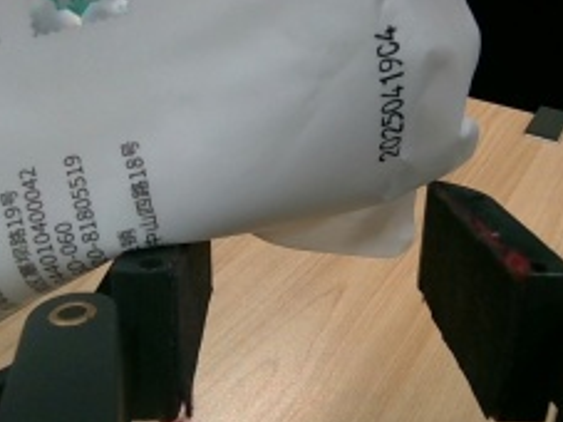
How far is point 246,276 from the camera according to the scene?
23.7 centimetres

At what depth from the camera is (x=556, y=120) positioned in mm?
359

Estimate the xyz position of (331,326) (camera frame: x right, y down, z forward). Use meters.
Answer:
(0.020, 0.046, 0.216)

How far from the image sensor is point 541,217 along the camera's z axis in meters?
0.277

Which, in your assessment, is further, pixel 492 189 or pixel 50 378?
pixel 492 189

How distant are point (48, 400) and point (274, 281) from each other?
18.4 cm

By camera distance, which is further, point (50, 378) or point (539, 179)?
point (539, 179)

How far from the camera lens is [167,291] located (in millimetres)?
70

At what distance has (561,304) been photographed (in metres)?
0.070

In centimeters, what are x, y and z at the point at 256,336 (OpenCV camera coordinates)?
(-1.0, 4.9, 21.1)

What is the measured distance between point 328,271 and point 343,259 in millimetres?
12

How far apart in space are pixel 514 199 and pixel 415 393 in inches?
5.58

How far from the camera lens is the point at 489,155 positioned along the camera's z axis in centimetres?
32.5

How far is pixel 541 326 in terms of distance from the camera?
7.1cm

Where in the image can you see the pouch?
(112, 55)

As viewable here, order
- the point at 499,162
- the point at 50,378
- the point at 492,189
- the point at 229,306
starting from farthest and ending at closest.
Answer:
the point at 499,162
the point at 492,189
the point at 229,306
the point at 50,378

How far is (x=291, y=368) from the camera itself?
0.200 m

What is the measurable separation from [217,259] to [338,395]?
0.283 ft
